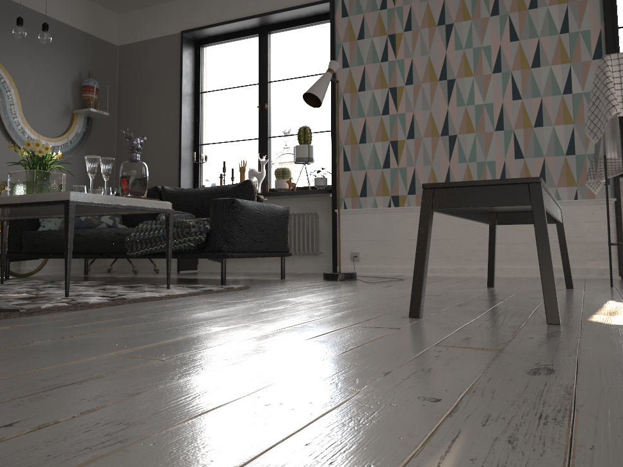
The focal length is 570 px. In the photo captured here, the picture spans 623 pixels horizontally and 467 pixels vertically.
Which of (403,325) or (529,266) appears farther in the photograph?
(529,266)

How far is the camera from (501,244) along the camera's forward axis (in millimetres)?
4590

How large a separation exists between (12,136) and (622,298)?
5.13 meters

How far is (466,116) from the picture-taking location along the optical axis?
4.73m

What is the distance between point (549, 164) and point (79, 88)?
476 cm

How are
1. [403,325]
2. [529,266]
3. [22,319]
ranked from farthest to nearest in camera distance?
[529,266] → [22,319] → [403,325]

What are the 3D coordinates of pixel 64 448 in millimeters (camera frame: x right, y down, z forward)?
(-291, 253, 688)

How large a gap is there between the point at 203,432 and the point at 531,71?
178 inches

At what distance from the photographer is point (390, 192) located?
501 centimetres

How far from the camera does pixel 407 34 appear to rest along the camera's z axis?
497 centimetres

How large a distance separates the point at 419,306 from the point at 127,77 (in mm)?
5556

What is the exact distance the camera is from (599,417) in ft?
2.59

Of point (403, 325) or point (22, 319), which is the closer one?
point (403, 325)

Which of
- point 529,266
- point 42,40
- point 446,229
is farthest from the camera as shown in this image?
point 446,229

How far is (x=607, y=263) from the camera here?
14.0 ft

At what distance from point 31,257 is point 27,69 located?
2077mm

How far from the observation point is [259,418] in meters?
0.80

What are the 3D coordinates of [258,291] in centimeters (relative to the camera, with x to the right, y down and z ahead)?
(-30, 32, 322)

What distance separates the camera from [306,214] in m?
5.59

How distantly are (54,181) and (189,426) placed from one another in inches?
112

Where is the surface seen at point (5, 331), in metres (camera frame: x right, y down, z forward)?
(-0.89, 0.28, 1.68)

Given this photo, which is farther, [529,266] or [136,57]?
[136,57]

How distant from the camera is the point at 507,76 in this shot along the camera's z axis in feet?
15.1
